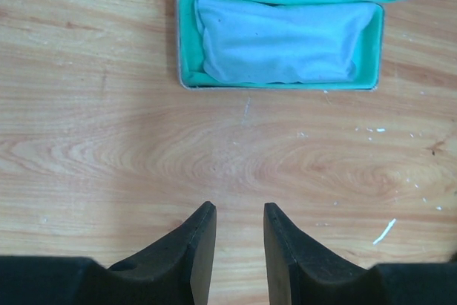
The cloth at (x=268, y=44) measures 5.3 cm across.
